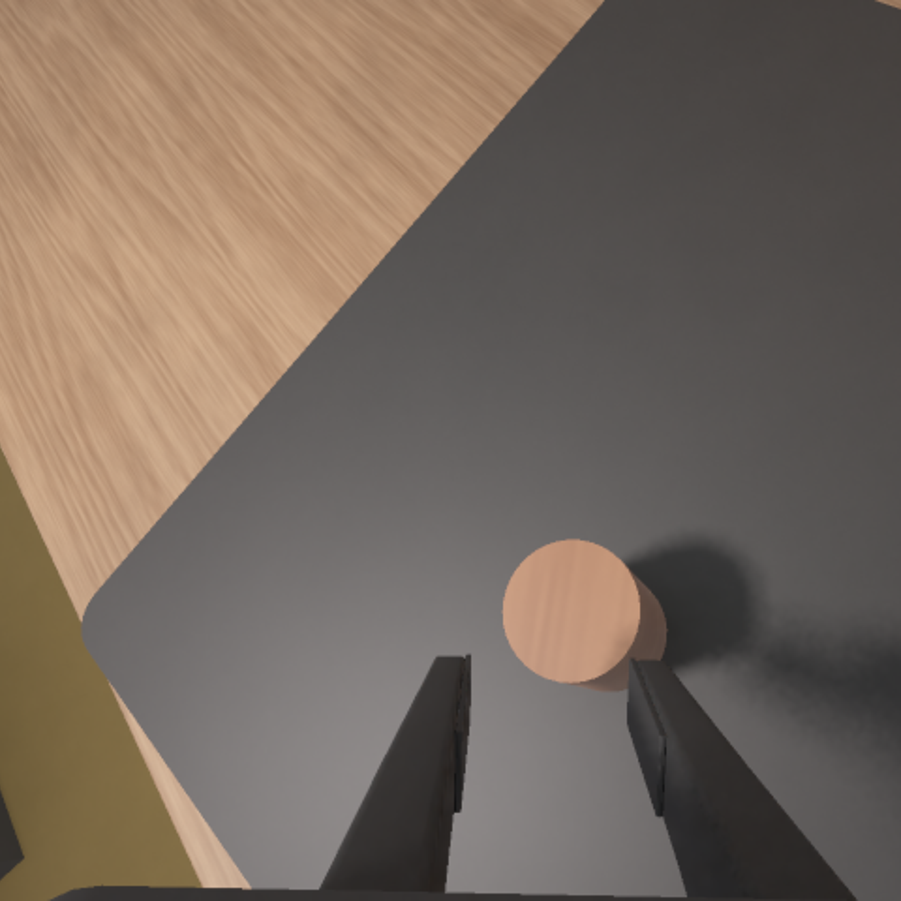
[request] Which is closest to the pincers, the surface at (x=190, y=736) or the cylinder located at (x=580, y=616)?
[reply] the cylinder located at (x=580, y=616)
[request] Which is closest to the pincers, the surface at (x=564, y=704) or the surface at (x=695, y=460)?
[reply] the surface at (x=564, y=704)
